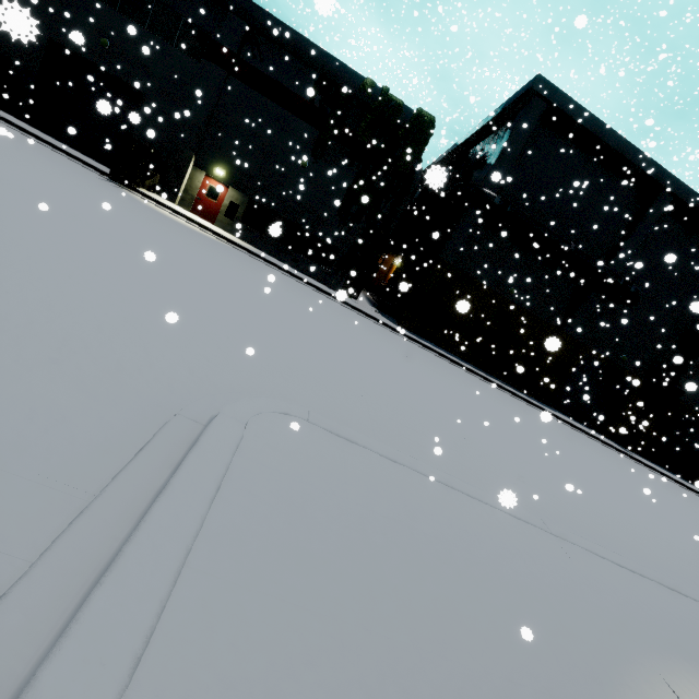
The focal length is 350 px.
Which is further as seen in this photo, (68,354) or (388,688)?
(68,354)

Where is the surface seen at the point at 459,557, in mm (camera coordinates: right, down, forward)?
(1172, 2221, 3730)

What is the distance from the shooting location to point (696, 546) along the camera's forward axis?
1093 cm

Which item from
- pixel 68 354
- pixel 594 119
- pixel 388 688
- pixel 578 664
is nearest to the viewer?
pixel 388 688

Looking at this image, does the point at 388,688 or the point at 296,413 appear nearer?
the point at 388,688

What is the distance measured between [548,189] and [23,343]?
1012 inches

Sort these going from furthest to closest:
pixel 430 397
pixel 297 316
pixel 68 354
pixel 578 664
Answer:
1. pixel 297 316
2. pixel 430 397
3. pixel 68 354
4. pixel 578 664

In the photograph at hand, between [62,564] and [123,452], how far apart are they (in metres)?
1.14

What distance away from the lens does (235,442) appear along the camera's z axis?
3.51 metres

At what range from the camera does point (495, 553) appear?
13.7 feet

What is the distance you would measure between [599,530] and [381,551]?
7124 millimetres

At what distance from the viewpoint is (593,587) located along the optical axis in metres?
4.67

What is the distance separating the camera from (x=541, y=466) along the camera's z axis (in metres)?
10.0

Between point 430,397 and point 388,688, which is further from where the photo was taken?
point 430,397

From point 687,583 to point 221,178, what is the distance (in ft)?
79.8

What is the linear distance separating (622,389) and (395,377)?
24239mm

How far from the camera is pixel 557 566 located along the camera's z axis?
4668 millimetres

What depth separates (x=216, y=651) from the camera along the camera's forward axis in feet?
6.20

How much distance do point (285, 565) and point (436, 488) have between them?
2.86m

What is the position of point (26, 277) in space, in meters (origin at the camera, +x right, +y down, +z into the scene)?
(-4.57, -1.01, 4.95)

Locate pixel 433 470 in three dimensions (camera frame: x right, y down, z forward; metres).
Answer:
(1.27, 1.83, 5.29)

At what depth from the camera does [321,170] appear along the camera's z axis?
2025cm

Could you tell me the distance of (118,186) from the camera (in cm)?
1734
